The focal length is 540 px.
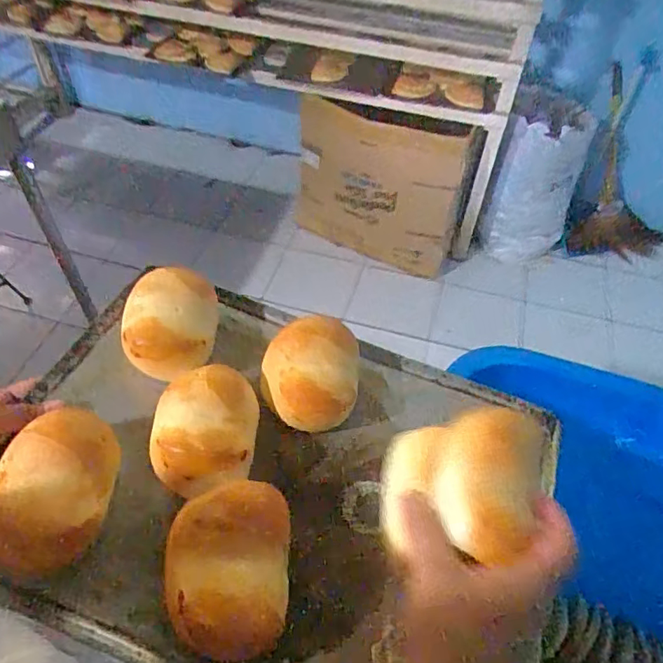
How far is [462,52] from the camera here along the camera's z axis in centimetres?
144.2

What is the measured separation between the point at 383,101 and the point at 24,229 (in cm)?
143.5

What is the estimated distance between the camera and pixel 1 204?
1.607 ft

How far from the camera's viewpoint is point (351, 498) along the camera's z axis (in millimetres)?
464

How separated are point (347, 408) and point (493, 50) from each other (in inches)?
53.57

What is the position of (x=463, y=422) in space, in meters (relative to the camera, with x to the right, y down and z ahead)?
(0.095, 0.066, 0.390)

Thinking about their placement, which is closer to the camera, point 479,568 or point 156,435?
point 479,568

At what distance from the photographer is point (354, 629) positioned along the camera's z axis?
0.39 meters

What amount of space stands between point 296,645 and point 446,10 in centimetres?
134.5

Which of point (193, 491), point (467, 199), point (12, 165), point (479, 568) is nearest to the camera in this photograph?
point (479, 568)

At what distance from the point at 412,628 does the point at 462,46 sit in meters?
1.43

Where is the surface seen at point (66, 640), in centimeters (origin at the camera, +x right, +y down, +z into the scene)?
(-17.4, 20.2, 35.5)

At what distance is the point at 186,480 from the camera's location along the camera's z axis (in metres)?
0.41

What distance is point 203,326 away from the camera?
0.50m

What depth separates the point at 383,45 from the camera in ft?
5.23

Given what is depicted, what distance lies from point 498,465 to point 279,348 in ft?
0.76

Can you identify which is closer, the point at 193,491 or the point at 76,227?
the point at 193,491

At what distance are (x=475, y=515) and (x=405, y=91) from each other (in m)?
1.57

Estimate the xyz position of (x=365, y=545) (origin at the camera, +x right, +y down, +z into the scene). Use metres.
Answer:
(0.027, 0.172, 0.436)

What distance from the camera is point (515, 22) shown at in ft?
4.61

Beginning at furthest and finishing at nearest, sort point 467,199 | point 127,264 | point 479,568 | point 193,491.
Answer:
point 467,199 > point 127,264 > point 193,491 > point 479,568

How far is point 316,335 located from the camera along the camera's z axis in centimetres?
50.9

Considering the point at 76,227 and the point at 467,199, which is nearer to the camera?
the point at 76,227
